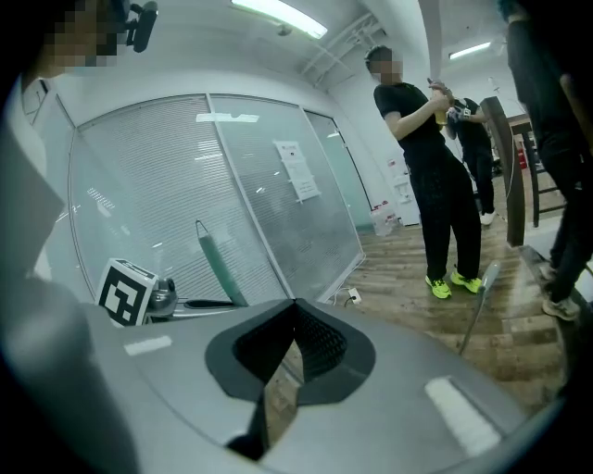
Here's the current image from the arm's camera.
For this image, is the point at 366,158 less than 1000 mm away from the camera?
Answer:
No
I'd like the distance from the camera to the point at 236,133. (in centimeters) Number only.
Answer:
104.0
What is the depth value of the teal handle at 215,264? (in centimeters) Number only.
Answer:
17.6
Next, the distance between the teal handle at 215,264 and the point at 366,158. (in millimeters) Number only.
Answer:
3014
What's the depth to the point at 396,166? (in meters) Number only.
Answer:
2.037
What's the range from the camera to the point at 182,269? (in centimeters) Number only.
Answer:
72.8
